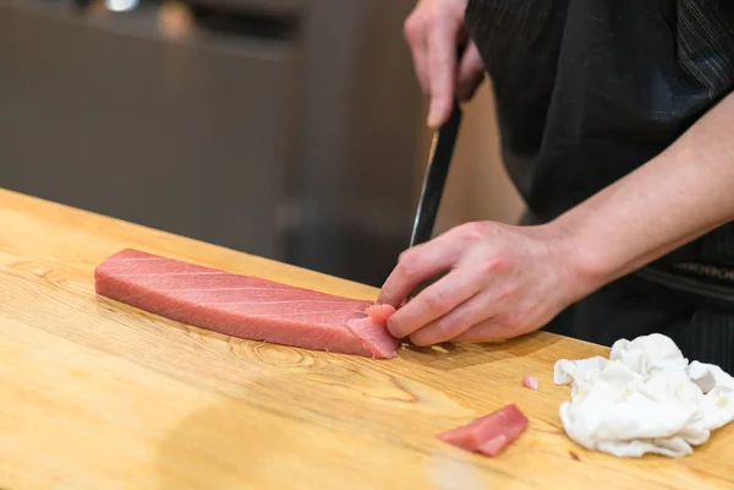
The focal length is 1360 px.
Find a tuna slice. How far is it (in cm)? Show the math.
Location: (246, 305)
Endpoints: (94, 271), (398, 342)
Apparent size = √((398 − 94)² + (342 − 271)²) = 312 px
True size ≈ 21.3 cm
Depth = focal length × true size ÷ apparent size = 1360 × 21.3 ÷ 312 = 92.8 cm
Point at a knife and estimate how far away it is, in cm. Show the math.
Location: (436, 177)
Endpoints: (416, 244), (455, 99)
Apparent size = √((455 − 416)² + (244 − 99)²) = 150 px
True size ≈ 11.4 cm
Depth = focal length × true size ÷ apparent size = 1360 × 11.4 ÷ 150 = 103.4 cm
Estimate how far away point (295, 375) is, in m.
0.882
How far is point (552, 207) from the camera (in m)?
1.064
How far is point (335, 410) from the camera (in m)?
0.848
